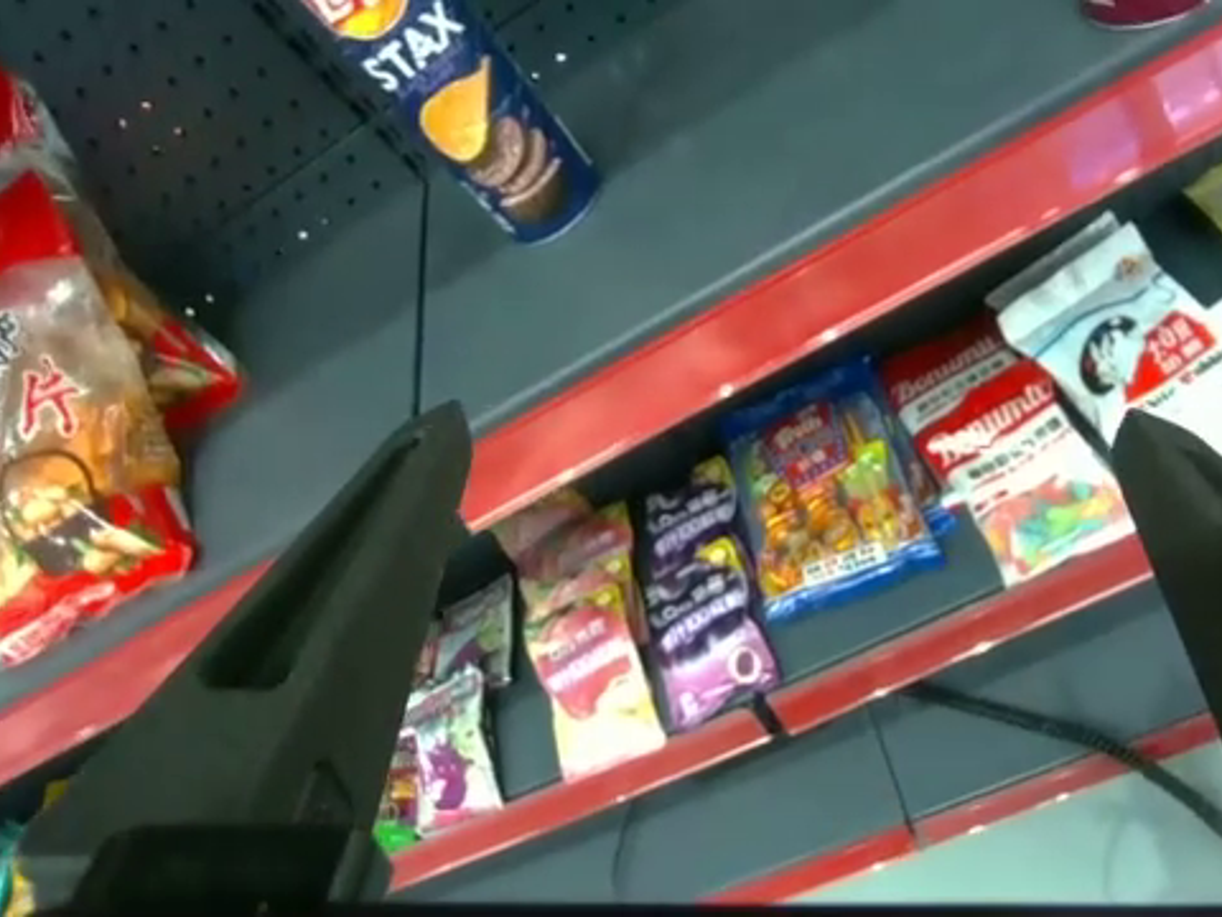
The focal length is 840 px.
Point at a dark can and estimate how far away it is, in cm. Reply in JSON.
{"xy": [421, 47], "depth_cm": 39.2}
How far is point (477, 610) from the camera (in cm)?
95.2
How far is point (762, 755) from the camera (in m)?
1.127
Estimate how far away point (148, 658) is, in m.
0.485
